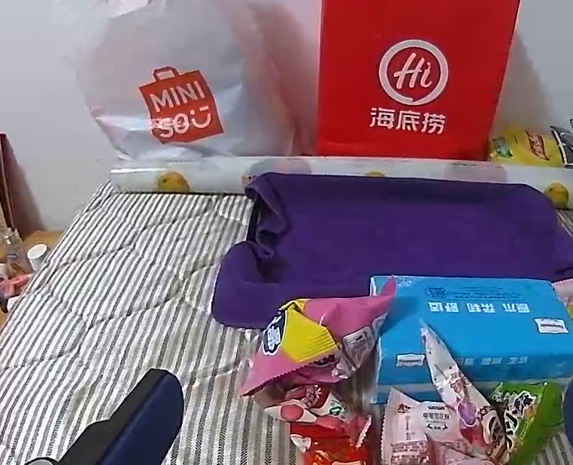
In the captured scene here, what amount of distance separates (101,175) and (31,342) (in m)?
0.46

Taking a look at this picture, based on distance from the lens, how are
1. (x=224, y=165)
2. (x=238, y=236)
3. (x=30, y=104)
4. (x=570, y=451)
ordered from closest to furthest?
(x=570, y=451)
(x=238, y=236)
(x=224, y=165)
(x=30, y=104)

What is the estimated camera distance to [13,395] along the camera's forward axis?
31.5 centimetres

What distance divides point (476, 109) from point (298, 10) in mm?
278

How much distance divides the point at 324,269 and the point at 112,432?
0.37m

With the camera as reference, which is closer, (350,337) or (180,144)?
(350,337)

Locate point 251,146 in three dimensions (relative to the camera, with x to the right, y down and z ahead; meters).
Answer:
(-0.045, -0.106, 0.570)

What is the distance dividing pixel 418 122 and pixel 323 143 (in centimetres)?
12.6

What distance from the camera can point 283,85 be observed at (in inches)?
25.86

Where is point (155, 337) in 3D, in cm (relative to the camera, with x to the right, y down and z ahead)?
(-11.4, 8.8, 37.7)

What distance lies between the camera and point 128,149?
0.57 meters

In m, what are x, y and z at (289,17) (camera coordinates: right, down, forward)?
(-0.006, -0.299, 0.598)

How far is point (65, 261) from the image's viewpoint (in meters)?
0.47

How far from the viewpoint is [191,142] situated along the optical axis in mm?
561

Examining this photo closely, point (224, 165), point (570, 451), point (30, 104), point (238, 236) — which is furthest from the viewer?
point (30, 104)

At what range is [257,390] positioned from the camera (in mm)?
314

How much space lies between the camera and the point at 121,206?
0.56m

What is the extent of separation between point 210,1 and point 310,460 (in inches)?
17.59

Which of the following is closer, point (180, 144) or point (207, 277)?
point (207, 277)

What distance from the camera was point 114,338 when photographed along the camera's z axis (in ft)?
1.23

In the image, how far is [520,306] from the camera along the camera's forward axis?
309 millimetres

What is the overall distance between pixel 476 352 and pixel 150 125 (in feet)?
1.51

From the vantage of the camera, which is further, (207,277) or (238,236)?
(238,236)
